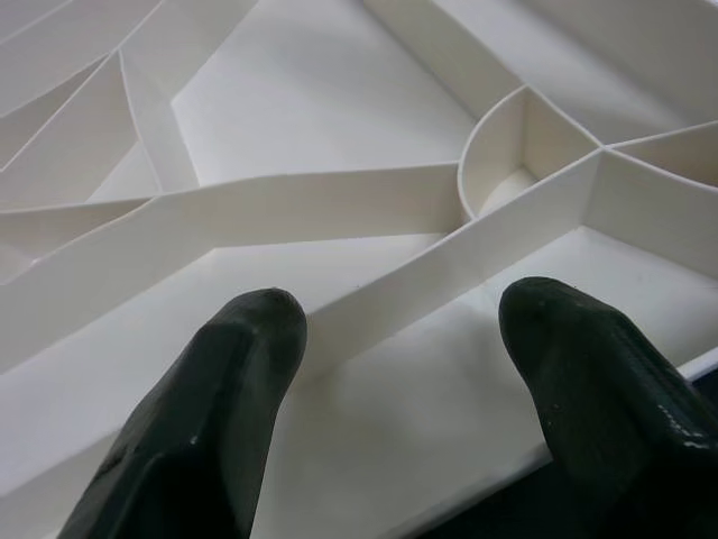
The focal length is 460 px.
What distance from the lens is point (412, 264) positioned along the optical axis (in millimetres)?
114

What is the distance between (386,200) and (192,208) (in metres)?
0.063

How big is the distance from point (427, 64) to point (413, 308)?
4.10 inches

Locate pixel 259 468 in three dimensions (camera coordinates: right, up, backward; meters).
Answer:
(-0.018, -0.032, -0.071)

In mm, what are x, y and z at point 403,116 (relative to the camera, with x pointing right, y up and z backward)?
(12, 57, -168)

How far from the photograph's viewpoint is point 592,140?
0.405ft

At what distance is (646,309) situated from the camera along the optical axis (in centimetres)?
12.2

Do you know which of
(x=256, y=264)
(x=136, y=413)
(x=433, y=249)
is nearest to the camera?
(x=136, y=413)

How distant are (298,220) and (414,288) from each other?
0.163ft

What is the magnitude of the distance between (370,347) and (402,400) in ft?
0.069

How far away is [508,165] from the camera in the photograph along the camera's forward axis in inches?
5.49

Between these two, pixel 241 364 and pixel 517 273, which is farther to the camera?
pixel 517 273

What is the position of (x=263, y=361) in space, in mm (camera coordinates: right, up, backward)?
(-18, -15, -74)

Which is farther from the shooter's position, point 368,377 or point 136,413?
point 368,377

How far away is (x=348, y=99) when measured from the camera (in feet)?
0.582

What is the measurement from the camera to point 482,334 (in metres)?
0.120

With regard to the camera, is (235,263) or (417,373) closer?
(417,373)

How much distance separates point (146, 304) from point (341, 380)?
7.9cm

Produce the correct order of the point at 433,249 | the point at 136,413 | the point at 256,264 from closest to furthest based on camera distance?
the point at 136,413 < the point at 433,249 < the point at 256,264

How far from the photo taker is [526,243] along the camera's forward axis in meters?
0.126

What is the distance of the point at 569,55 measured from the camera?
16.0 cm

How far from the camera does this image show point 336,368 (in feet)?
0.417
